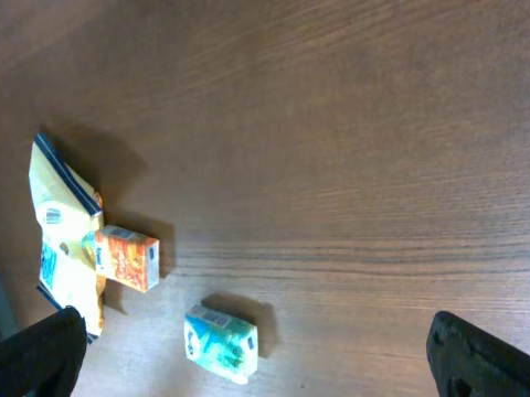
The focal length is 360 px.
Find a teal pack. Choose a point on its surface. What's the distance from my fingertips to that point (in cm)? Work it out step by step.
Where the fingertips would meet: pixel (254, 328), depth ≈ 9.5 cm
Teal pack: pixel (220, 335), depth ≈ 33.5 cm
Forward = object depth - fingertip depth = 33.5 - 9.5 = 24.0 cm
Right of the fingertips ≈ -3.2 cm
Down from the fingertips ≈ 9.5 cm
Straight-line distance = sqrt(forward^2 + right^2 + down^2) = sqrt(24.0^2 + (-3.2)^2 + 9.5^2) = 26.0 cm
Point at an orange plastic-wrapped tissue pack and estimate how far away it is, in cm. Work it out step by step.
Pixel: (127, 249)
Edge pixels: (95, 248), (158, 268)
Size in the image = sqrt((158 - 95)^2 + (268 - 248)^2) = 66 px
Physical size ≈ 7.4 cm
Distance from the camera = focal length * physical size / size in the image = 360 * 7.4 / 66 = 40.4 cm
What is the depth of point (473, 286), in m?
0.246
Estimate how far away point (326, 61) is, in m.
0.253
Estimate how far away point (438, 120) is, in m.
0.230
